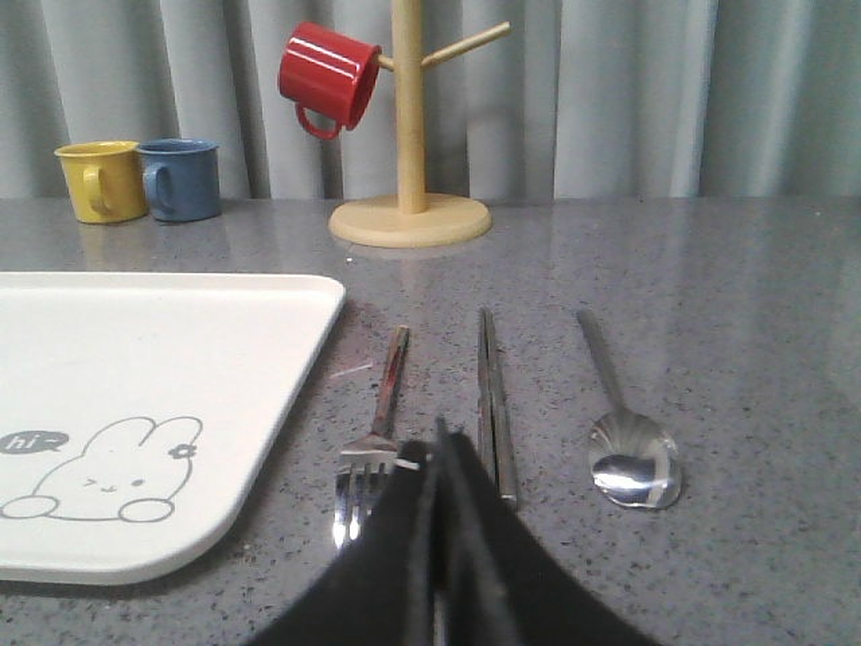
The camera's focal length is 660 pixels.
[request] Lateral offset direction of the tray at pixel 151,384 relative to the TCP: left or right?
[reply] left
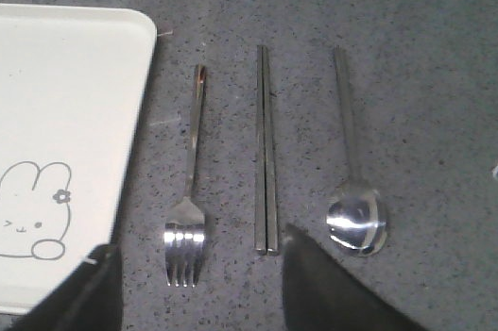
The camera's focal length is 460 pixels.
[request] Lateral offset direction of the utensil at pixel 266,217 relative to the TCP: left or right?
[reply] right
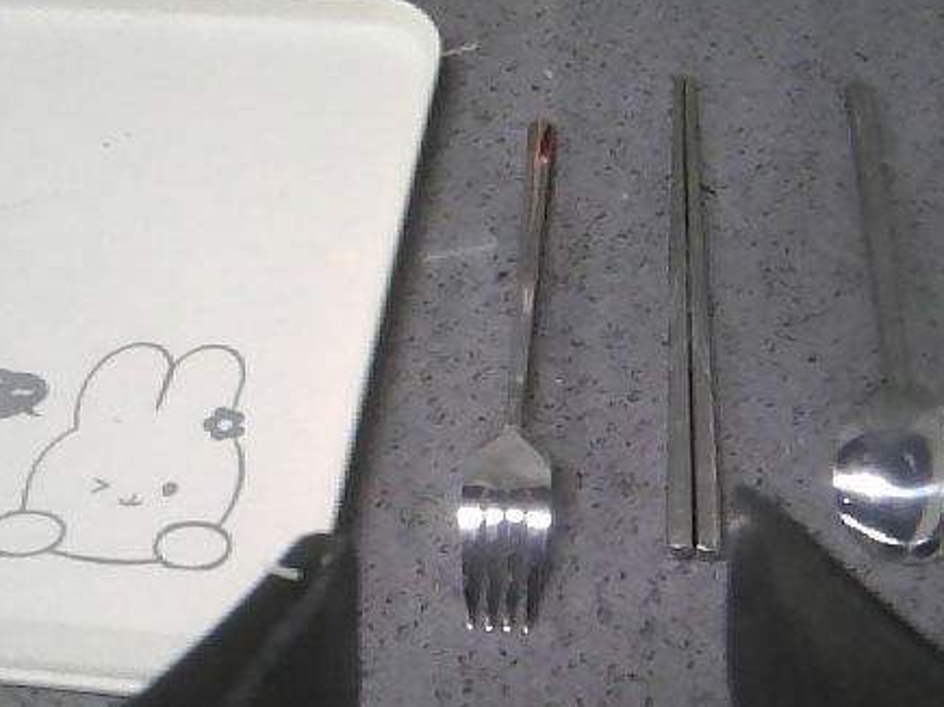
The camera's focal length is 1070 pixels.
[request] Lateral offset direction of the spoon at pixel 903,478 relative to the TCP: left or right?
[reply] right
